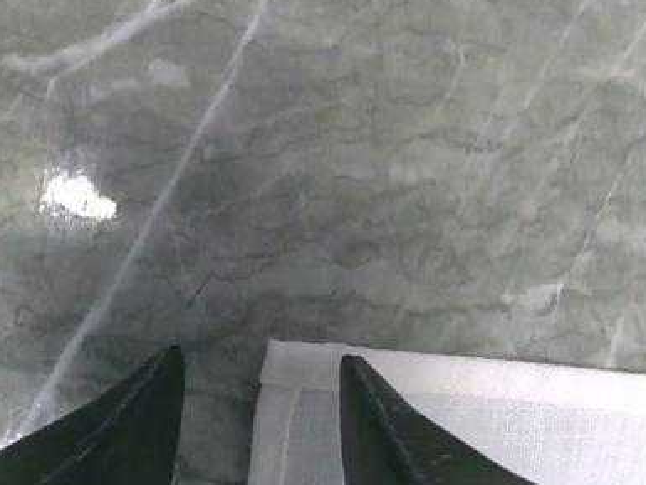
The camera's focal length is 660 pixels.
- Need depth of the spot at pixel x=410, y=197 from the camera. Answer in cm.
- 16.1 cm
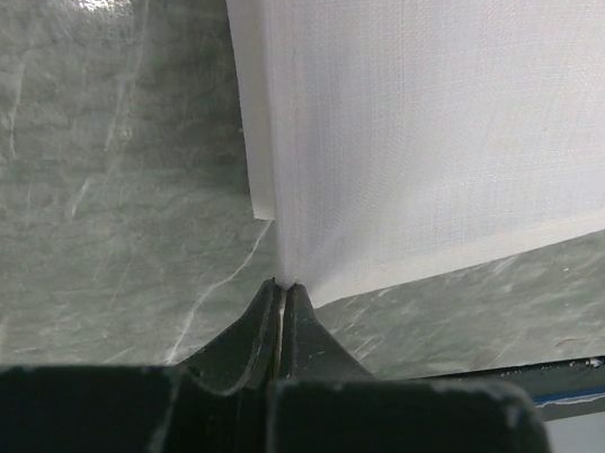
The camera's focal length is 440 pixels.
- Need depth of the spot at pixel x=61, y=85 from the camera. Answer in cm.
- 12.6 cm
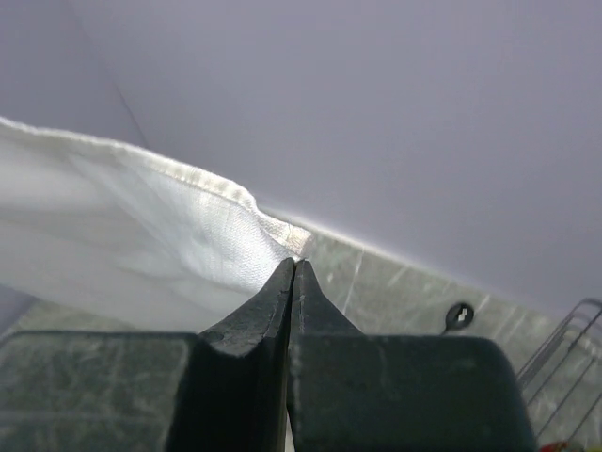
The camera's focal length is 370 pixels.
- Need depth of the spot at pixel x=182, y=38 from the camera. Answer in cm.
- 58.4 cm
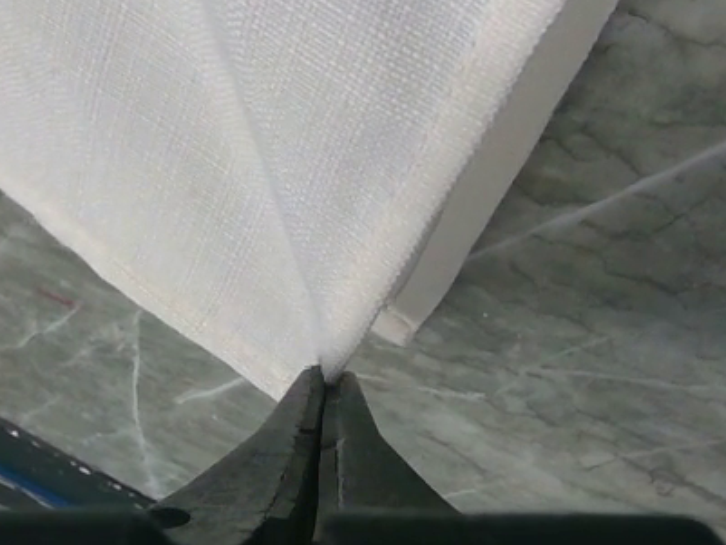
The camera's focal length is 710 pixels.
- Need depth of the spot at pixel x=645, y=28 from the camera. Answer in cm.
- 11.4 cm
